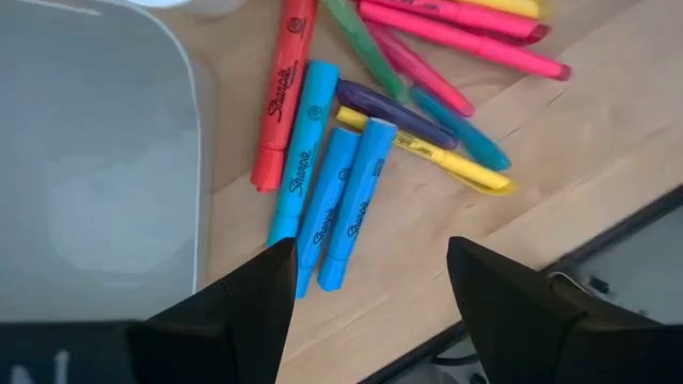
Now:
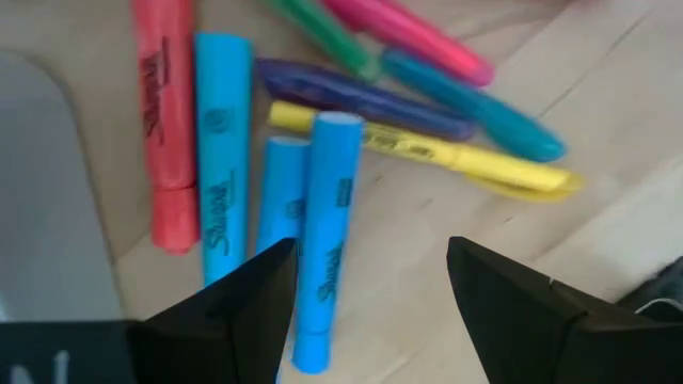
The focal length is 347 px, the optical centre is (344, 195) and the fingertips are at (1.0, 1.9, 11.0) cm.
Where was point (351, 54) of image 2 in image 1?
[393, 85]
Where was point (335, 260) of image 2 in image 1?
[363, 210]
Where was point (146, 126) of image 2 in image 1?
[271, 108]
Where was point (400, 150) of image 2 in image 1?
[412, 148]
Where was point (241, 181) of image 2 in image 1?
[316, 152]
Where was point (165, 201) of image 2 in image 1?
[268, 156]
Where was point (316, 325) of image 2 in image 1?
[341, 254]
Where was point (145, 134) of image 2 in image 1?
[268, 113]
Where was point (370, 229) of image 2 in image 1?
[382, 197]
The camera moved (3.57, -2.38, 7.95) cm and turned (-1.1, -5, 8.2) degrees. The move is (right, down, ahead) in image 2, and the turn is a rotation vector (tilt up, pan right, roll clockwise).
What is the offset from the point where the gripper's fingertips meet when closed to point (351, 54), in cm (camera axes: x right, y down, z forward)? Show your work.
Same point in image 1: (393, 85)
Lens distortion: small
Without the rotation = (393, 85) rotated by (1.1, 5, -8.2) degrees = (408, 68)
Disparity in x = 408 − 351 = 57 px
Pixels from centre = 408 − 344 = 64 px
Depth = (focal length × move right − pixels from centre × move ahead) / disparity = (347 × 3.57 − 64 × 7.95) / 57 = (1238.79 − 508.8) / 57 = 729.99 / 57 = 12.8 cm
Right of the camera = (x − centre x) × depth / focal length = (351 − 344) × 12.8 / 347 = 0.3 cm
Down from the camera = (y − centre y) × depth / focal length = (54 − 195) × 12.8 / 347 = -5.2 cm
From the fingertips = (right, down, depth) − fingertips = (0.3, -5.2, 12.8) − (1.0, 1.9, 11.0) = (-0.7, -7.1, 1.8) cm
Is that point where the fingertips would close? no
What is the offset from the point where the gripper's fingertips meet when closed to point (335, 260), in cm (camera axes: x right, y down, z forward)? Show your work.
Same point in image 1: (363, 210)
Lens distortion: small
Without the rotation = (363, 210) rotated by (1.1, 5, -8.2) degrees = (395, 198)
Disparity in y = 198 − 260 = -62 px
Pixels from centre = 198 − 195 = 3 px
Depth = (focal length × move down − pixels from centre × move ahead) / disparity = (347 × (-2.38) − 3 × 7.95) / (-62) = (-825.86 − 23.85) / (-62) = -849.71 / (-62) = 13.7 cm
Right of the camera = (x − centre x) × depth / focal length = (335 − 344) × 13.7 / 347 = -0.4 cm
Down from the camera = (y − centre y) × depth / focal length = (260 − 195) × 13.7 / 347 = 2.6 cm
From the fingertips = (right, down, depth) − fingertips = (-0.4, 2.6, 13.7) − (1.0, 1.9, 11.0) = (-1.4, 0.7, 2.7) cm
Is that point where the fingertips would close? no
